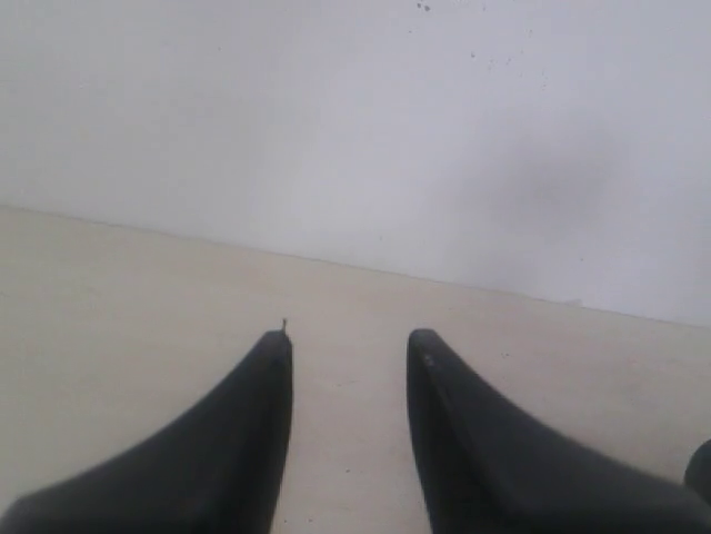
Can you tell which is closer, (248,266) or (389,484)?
(389,484)

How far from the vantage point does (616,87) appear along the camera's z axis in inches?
20.26

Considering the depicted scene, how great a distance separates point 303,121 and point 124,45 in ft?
0.55

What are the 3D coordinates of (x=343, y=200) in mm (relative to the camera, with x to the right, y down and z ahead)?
(-10, -42, 548)

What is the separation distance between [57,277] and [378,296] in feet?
0.92

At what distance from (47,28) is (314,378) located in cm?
37.8

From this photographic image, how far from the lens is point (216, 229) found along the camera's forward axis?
560mm

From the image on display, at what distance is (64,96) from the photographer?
0.50 metres

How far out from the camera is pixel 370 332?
476 millimetres

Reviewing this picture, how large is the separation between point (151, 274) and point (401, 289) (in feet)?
0.79

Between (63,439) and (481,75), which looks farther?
(481,75)

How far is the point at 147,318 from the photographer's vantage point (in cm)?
42.5

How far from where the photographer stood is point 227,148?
52.3 cm

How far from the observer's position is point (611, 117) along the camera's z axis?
526mm

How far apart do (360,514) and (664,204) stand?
1.468 feet

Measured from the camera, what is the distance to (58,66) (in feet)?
1.61

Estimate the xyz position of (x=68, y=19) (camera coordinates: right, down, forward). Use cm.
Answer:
(-24.5, -19.1, 47.5)

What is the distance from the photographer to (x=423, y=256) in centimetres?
57.8

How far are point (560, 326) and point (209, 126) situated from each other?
40.2 cm

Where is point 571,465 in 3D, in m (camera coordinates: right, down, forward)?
(0.026, 0.026, 0.065)
